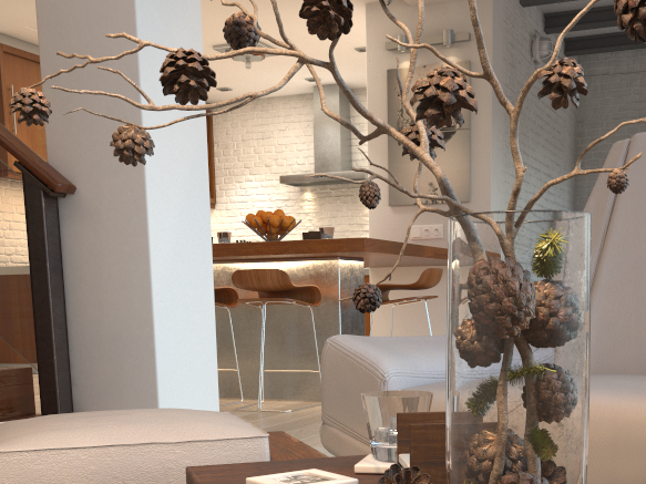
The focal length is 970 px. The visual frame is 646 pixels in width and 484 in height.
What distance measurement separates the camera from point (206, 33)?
8.85 metres

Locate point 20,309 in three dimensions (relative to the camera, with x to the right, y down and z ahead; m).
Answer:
(-1.20, 0.27, 3.94)

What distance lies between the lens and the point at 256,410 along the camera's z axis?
528 centimetres

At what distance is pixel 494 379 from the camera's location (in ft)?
2.48

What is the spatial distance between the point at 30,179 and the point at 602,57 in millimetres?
7909

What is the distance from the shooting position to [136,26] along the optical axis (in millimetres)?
3809

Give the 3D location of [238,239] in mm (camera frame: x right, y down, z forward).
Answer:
(-968, -8, 11554)

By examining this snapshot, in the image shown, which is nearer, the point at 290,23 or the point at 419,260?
the point at 419,260

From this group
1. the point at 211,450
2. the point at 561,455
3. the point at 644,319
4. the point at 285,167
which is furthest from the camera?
the point at 285,167

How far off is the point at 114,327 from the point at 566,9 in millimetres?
6398

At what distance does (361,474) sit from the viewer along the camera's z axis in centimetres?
116

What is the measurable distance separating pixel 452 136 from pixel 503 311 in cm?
698

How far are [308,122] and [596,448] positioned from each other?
9.78 metres

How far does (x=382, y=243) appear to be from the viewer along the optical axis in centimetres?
545

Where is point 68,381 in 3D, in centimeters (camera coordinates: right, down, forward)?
(-101, 55, 388)

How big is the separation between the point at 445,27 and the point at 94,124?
439 cm

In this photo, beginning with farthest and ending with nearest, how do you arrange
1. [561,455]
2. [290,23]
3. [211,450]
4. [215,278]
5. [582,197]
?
[582,197]
[290,23]
[215,278]
[211,450]
[561,455]

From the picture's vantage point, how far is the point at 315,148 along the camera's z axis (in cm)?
1084

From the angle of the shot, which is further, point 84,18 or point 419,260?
point 419,260

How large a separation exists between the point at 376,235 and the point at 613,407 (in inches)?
248

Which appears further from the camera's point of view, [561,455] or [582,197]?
[582,197]

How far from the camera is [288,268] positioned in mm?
5857

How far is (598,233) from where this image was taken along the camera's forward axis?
2441mm
